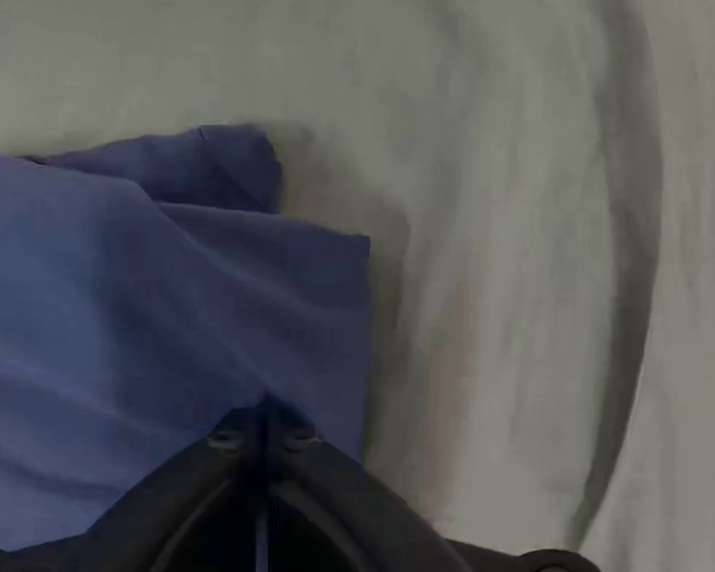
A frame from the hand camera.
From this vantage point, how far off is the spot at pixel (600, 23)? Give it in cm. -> 12.7 centimetres
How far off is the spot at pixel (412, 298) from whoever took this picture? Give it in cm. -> 11.8 centimetres
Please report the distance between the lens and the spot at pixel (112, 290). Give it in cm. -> 11.2 centimetres
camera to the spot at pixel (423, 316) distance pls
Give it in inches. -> 4.6 inches
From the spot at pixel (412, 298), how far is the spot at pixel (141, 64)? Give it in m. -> 0.160 metres
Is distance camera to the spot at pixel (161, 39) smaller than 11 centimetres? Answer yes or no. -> no
